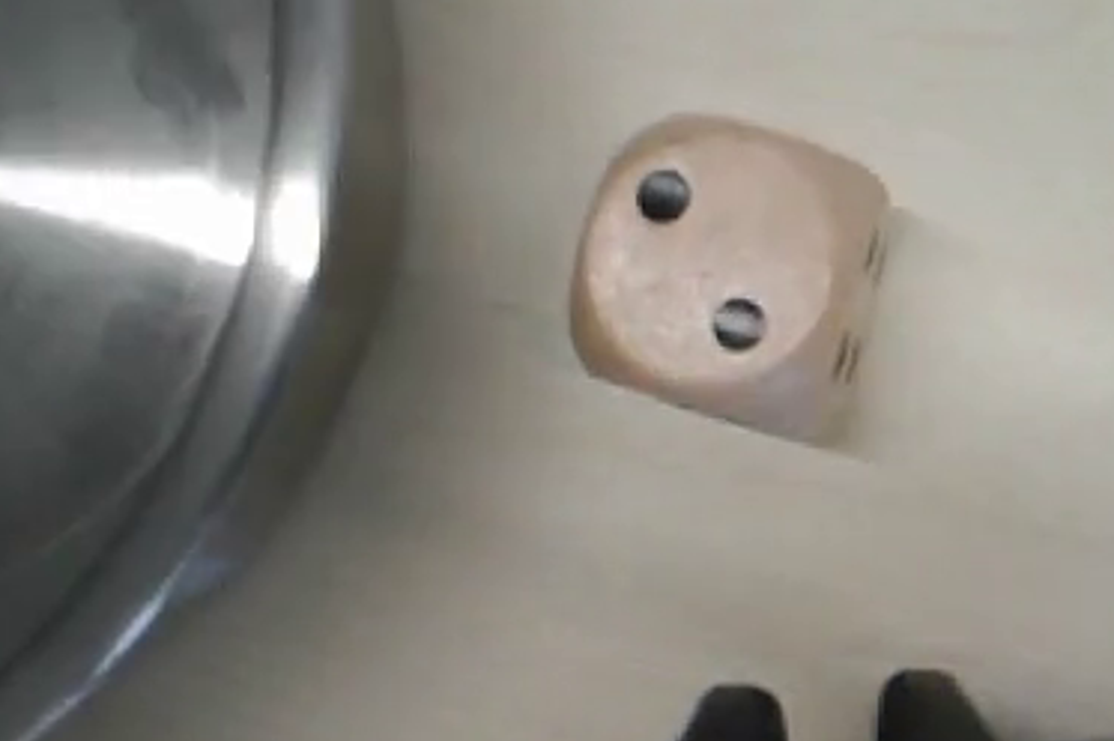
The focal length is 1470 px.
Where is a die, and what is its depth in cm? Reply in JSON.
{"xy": [730, 264], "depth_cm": 15.2}
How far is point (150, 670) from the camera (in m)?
0.191
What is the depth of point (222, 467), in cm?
14.3
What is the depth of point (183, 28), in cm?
19.2
